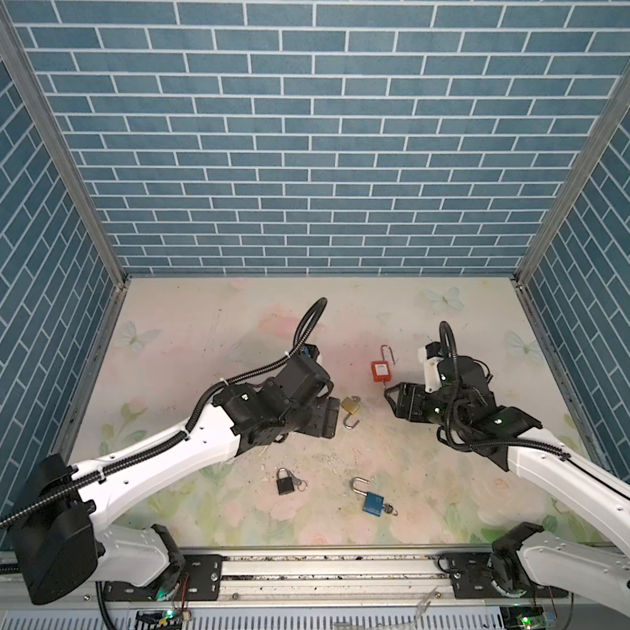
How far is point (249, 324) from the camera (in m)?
1.127
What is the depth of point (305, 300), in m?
1.180
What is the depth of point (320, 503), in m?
0.838
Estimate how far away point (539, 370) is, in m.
1.048
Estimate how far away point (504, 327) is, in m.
1.130
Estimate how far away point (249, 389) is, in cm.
58.1
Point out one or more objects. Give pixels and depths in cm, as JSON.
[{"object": "black padlock with key", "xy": [286, 483], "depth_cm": 85.5}, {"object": "blue padlock with key", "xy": [375, 504], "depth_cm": 82.9}]
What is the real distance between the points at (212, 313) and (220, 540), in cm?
55.9
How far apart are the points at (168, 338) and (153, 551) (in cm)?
57.9
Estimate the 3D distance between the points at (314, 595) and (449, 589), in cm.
23.6
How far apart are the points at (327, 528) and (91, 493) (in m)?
0.518
